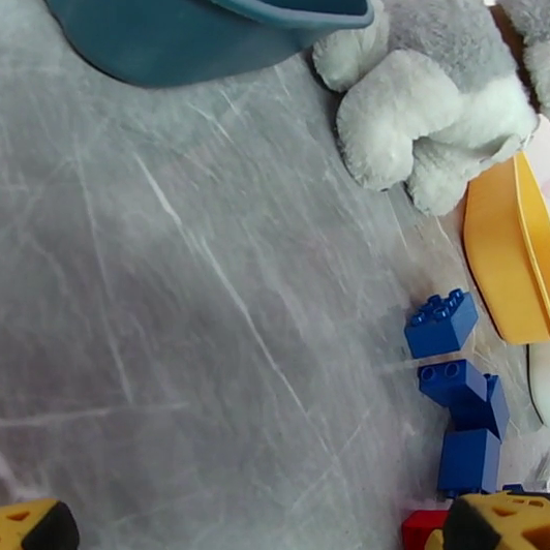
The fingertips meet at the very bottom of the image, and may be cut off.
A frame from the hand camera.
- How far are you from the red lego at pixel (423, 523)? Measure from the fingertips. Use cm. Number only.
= 15.6
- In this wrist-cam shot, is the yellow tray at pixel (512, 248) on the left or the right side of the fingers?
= right
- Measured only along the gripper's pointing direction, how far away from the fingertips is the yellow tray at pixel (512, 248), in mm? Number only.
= 237
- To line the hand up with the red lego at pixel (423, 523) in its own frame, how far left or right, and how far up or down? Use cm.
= 8.6 to the right, then 11.0 down
